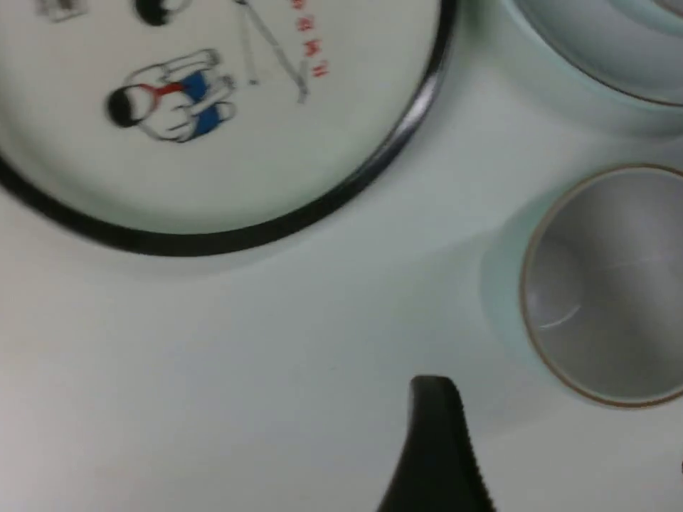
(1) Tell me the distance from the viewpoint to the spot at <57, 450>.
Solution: approximately 23.8 cm
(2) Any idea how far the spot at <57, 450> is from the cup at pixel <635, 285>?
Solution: approximately 22.3 cm
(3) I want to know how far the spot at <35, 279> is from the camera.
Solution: approximately 24.1 cm
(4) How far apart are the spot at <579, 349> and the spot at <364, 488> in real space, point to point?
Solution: approximately 10.1 cm
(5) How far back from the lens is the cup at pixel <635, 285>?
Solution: approximately 24.0 cm
